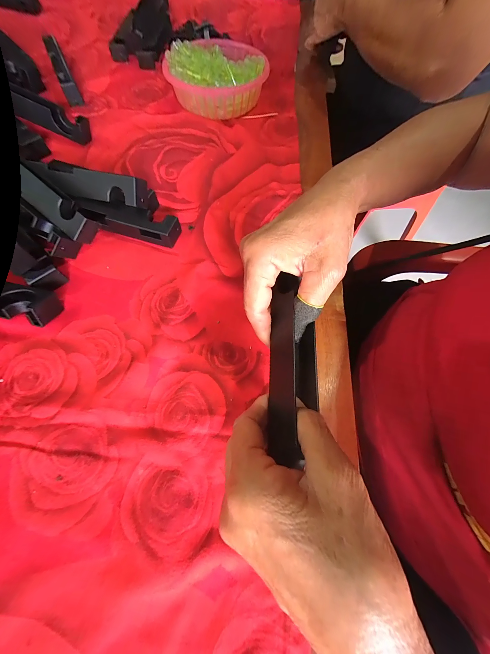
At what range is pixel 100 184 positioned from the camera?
26.3cm

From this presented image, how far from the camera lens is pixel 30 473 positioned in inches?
7.40

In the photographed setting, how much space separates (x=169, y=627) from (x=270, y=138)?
55.9 cm

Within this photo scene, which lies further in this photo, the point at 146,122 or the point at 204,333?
the point at 146,122

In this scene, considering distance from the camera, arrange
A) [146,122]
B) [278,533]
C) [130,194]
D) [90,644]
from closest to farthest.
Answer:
[278,533] < [90,644] < [130,194] < [146,122]

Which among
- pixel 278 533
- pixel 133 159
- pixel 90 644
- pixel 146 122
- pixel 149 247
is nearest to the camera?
pixel 278 533

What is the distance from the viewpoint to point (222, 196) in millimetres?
318

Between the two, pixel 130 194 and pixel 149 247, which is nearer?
pixel 130 194

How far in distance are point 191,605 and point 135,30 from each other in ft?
2.64

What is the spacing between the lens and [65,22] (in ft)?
1.68

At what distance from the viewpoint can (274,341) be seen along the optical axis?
198 millimetres

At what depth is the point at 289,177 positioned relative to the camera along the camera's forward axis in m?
0.34

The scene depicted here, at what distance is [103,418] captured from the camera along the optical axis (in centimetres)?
20.6

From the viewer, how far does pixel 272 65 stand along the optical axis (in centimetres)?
46.5

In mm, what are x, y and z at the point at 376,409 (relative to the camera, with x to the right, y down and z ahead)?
(127, 80, 226)

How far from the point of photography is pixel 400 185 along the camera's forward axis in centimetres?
21.6

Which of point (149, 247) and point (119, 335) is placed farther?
point (149, 247)

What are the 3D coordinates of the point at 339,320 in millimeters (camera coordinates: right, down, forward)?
(105, -7, 259)

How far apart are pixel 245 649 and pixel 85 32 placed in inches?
38.73

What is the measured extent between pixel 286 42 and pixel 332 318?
65.5 centimetres

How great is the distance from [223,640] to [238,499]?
132 millimetres

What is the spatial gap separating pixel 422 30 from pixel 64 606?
0.70 metres

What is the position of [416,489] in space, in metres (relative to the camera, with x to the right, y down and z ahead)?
(0.139, 0.132, 0.189)
